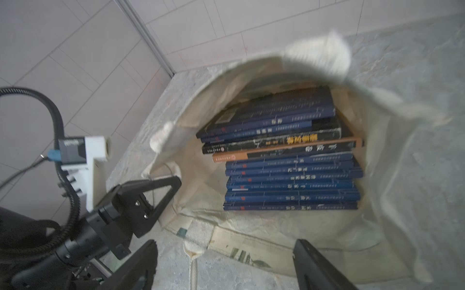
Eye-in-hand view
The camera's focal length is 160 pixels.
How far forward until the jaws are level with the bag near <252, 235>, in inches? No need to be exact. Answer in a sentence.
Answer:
To be level with the bag near <252, 235>, the gripper must still advance 4 inches.
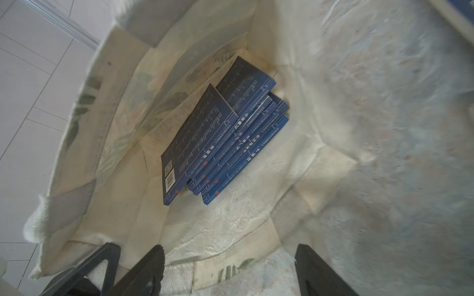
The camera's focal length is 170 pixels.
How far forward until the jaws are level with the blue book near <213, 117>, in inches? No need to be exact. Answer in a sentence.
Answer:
To be level with the blue book near <213, 117>, the gripper must still advance 8 inches.
